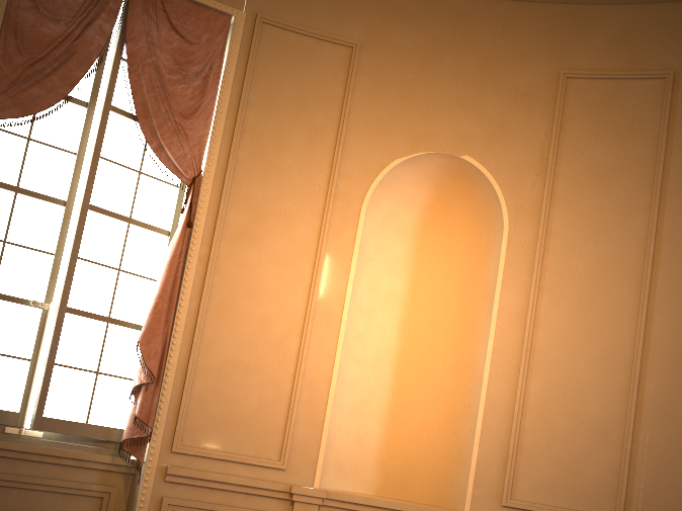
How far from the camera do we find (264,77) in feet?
19.2

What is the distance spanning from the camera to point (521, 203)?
5.74m

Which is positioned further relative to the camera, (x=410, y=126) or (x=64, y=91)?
(x=410, y=126)

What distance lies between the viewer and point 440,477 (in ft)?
18.9

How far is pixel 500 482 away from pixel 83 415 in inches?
98.9

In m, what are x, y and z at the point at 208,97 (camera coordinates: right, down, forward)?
(-0.82, -0.98, 5.69)

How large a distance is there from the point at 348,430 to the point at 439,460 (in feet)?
2.07

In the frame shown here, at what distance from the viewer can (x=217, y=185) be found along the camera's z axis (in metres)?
5.63

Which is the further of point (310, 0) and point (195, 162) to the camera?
point (310, 0)

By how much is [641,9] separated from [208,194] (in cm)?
301

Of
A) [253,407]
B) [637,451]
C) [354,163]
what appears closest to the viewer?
[637,451]

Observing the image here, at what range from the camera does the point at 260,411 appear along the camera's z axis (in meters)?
5.47

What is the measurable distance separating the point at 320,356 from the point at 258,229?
34.9 inches

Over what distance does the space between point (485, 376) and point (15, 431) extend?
278cm

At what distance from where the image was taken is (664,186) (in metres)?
5.46

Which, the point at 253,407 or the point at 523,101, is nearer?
the point at 253,407

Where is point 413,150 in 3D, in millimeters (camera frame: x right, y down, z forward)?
(474, -684, 5911)

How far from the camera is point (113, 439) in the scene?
5.36 meters

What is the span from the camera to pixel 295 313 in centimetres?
562

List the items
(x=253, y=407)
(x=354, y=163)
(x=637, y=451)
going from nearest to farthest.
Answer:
(x=637, y=451) → (x=253, y=407) → (x=354, y=163)

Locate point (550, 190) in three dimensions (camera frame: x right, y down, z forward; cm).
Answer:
(134, -41, 570)

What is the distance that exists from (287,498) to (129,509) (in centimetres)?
96

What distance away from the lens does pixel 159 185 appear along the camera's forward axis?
570 cm
